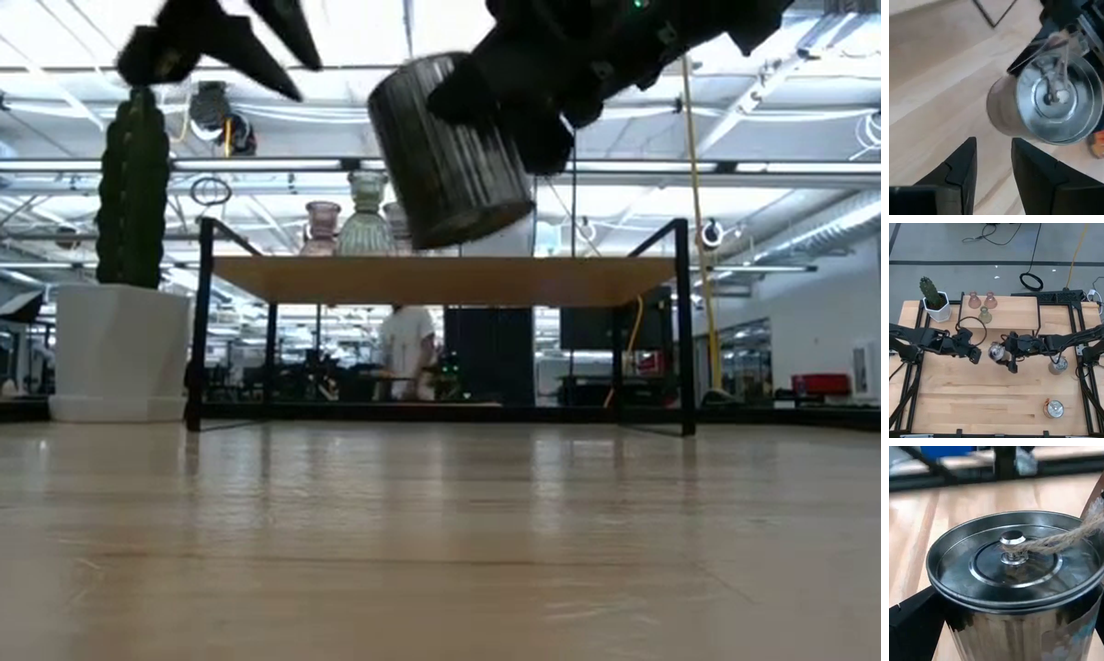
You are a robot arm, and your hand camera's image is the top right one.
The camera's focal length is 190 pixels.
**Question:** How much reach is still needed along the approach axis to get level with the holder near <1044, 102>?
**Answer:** 6 cm

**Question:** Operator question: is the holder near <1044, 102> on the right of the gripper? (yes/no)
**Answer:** Yes

